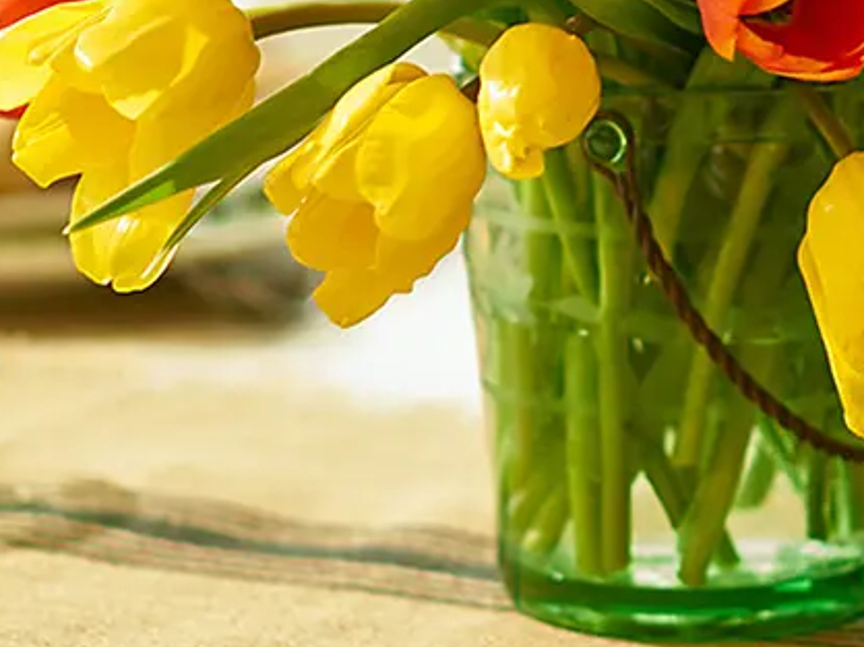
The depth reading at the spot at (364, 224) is 1.34 meters.
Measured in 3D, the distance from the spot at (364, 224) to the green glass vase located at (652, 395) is 0.16 meters.
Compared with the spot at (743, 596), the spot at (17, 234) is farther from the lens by 0.60 meters.
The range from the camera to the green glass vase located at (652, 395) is 1.45 meters.
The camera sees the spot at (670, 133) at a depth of 1.40 meters.
